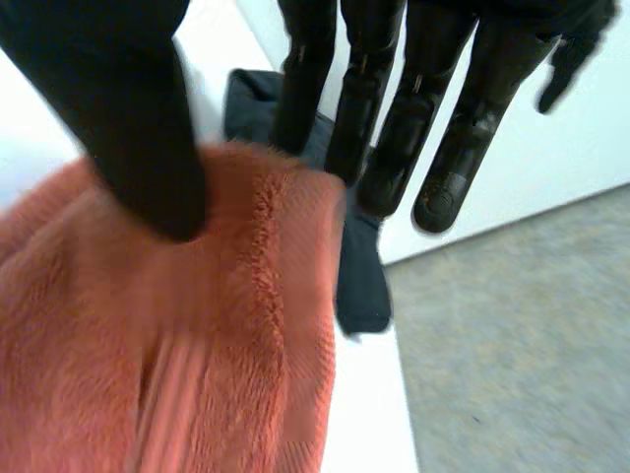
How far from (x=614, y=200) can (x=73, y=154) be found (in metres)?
0.873

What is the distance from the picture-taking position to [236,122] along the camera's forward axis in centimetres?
36.0

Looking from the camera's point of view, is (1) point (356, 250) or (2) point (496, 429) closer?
(1) point (356, 250)

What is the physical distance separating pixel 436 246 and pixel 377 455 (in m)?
0.505

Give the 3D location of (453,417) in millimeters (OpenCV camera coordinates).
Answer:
(220, 285, 597)

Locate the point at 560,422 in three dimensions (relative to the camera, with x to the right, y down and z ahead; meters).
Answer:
(0.342, 0.259, 0.527)

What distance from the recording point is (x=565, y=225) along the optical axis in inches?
29.09

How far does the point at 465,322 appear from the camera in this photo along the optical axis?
698mm

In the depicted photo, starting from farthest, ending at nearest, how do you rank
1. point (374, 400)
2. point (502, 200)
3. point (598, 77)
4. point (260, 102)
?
point (502, 200), point (598, 77), point (374, 400), point (260, 102)

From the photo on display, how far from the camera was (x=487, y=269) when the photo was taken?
753 millimetres

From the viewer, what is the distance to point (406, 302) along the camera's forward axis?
794mm

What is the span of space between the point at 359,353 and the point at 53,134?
15.95 inches

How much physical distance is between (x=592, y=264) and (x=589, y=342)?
0.152 m

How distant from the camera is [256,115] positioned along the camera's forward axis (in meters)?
0.376

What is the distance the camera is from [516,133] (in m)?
0.658

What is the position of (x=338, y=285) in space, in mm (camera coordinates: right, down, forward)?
(29, 57, 430)

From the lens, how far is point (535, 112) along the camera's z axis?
633mm

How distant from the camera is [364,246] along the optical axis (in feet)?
1.586

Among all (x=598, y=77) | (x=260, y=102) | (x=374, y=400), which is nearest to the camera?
(x=260, y=102)

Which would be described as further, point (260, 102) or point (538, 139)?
point (538, 139)

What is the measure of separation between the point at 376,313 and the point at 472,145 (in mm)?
353

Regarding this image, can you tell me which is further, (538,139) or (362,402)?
(538,139)
